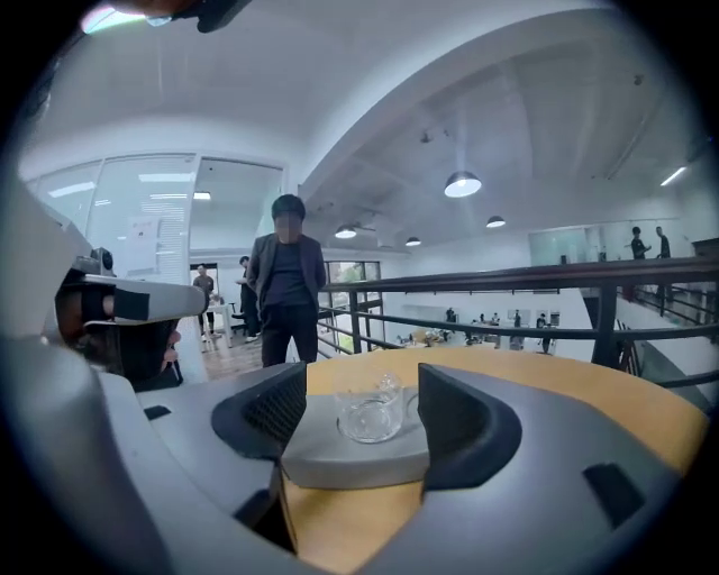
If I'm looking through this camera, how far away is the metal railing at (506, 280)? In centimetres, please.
48.9
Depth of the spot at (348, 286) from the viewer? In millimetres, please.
1208
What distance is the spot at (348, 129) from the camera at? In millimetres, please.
984
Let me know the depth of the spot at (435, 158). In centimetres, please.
278.2
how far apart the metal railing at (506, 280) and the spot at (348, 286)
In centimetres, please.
93.3
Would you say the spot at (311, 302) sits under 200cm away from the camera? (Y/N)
Y
